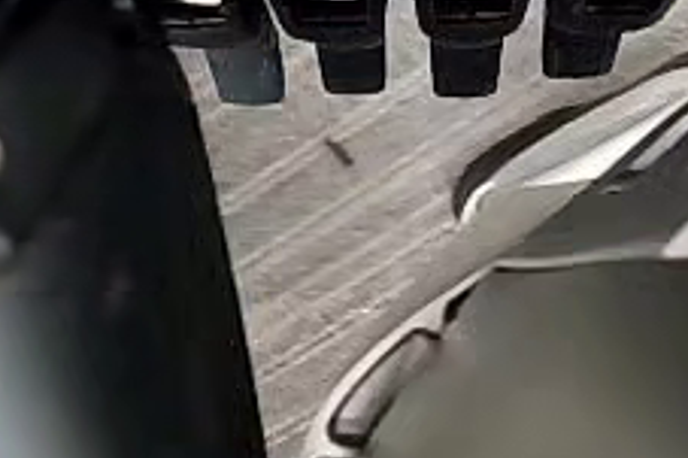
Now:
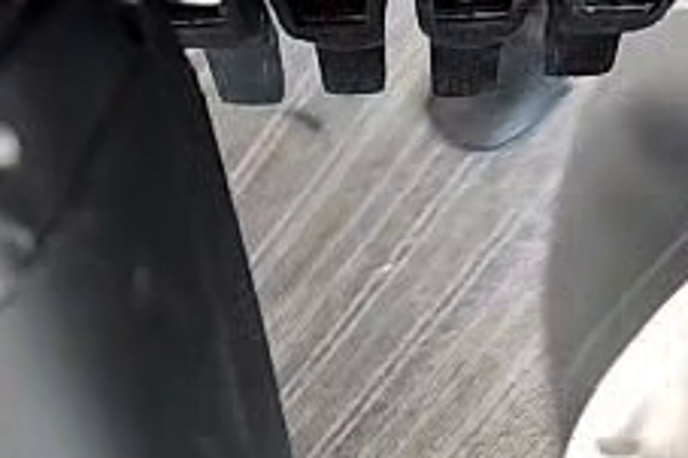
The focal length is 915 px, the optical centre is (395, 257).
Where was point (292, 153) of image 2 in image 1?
[312, 181]
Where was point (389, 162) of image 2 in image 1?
[397, 221]
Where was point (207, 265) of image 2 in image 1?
on the gripper
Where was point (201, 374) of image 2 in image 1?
on the gripper
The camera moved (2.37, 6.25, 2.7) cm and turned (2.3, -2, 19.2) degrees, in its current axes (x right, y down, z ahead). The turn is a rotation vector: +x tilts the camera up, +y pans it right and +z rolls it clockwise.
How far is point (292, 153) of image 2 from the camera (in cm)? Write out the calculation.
In image 1: (312, 181)
Lens distortion: small
Without the rotation = (312, 181) rotated by (-2.3, 2, -19.2) degrees = (329, 243)
Shift in y = 243 - 153 = 90 px
Pixels from centre = 243 - 257 = -14 px
Depth = (focal length * move down - pixels from centre * move ahead) / shift = (915 * 6.25 - (-14) * 2.7) / 90 = (5718.75 - (-37.8)) / 90 = 5756.55 / 90 = 64.0 cm
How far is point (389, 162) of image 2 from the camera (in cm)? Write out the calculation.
In image 1: (397, 221)
Lens distortion: small
Without the rotation = (397, 221) rotated by (-2.3, 2, -19.2) degrees = (422, 253)
Shift in y = 253 - 162 = 91 px
Pixels from centre = 253 - 257 = -4 px
Depth = (focal length * move down - pixels from centre * move ahead) / shift = (915 * 6.25 - (-4) * 2.7) / 91 = (5718.75 - (-10.8)) / 91 = 5729.55 / 91 = 63.0 cm
